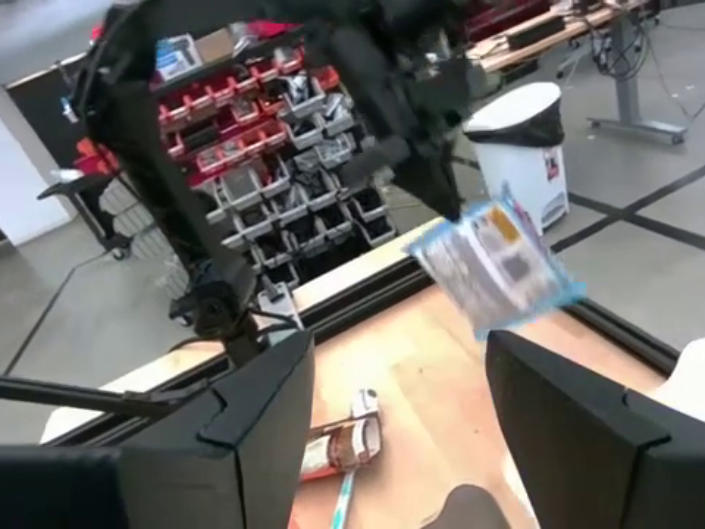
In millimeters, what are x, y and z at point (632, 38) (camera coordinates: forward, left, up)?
(2508, -1495, 1205)

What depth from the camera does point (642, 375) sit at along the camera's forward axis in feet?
1.426

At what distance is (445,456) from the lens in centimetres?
44.3

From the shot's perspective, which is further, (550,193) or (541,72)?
(541,72)

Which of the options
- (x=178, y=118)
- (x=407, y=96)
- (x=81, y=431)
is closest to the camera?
(x=407, y=96)

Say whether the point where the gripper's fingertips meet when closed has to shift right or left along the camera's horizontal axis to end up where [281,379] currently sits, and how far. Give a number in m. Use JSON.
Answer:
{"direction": "left", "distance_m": 0.022}

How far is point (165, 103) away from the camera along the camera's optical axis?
2.062 metres

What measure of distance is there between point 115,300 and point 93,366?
878 mm

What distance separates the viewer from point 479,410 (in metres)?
0.474

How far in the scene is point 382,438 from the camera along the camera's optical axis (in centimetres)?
49.0

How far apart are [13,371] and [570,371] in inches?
152.47

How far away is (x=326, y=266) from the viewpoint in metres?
2.427

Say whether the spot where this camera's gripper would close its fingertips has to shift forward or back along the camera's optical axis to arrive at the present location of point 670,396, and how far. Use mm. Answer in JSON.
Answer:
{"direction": "forward", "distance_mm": 248}

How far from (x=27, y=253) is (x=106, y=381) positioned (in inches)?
139.04

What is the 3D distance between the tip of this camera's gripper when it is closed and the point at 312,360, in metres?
0.022

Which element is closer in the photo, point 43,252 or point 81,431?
point 81,431

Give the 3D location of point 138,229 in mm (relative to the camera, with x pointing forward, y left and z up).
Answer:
(2623, 1187, 192)

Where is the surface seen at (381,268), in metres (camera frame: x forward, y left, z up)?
(0.776, -0.047, -0.006)

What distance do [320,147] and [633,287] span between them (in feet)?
4.744

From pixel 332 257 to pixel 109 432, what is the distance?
1.807 meters

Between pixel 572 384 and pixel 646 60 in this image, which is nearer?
pixel 572 384

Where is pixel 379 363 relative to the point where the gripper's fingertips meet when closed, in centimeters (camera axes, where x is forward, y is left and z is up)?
(48.4, -2.3, -10.5)

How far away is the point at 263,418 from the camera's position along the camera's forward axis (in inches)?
2.62

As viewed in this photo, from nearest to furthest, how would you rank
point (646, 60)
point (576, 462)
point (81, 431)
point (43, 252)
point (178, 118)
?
point (576, 462) → point (81, 431) → point (178, 118) → point (646, 60) → point (43, 252)

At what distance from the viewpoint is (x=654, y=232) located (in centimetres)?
201.6

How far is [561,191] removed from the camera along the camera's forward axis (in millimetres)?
2289

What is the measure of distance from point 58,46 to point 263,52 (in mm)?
3561
